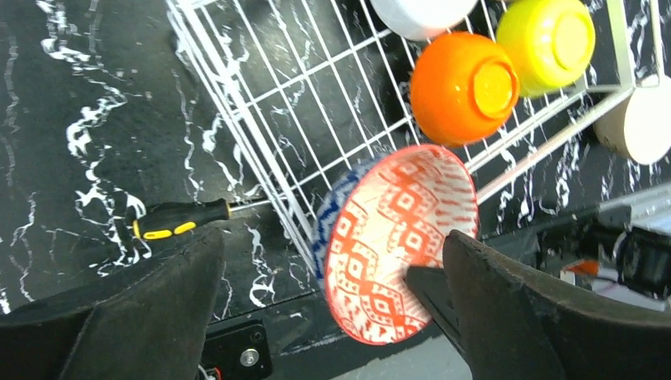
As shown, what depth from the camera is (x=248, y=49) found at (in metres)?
0.360

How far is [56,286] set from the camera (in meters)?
0.339

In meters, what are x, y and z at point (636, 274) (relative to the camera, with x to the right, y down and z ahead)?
(0.390, 0.110, 0.487)

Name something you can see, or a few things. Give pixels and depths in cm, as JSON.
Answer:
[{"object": "yellow-and-black screwdriver", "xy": [177, 220], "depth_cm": 34.5}, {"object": "orange bowl", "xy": [461, 87], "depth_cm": 35.1}]

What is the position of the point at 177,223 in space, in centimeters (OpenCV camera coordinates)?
(-14.1, 3.0, 34.5)

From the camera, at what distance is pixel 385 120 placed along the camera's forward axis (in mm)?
428

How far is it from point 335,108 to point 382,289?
21.7cm

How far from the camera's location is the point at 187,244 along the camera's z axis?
0.386 feet

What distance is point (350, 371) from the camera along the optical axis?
47.7cm

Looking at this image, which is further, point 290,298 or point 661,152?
point 661,152

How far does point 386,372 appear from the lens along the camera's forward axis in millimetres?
499

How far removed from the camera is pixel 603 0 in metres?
0.519

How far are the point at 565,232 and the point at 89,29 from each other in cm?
63.3

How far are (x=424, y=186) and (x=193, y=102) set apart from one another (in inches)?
8.97

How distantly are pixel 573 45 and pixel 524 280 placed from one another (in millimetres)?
392

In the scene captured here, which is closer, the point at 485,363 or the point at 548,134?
the point at 485,363

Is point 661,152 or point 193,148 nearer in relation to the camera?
point 193,148

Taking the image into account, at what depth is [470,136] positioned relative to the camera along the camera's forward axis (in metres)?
0.371
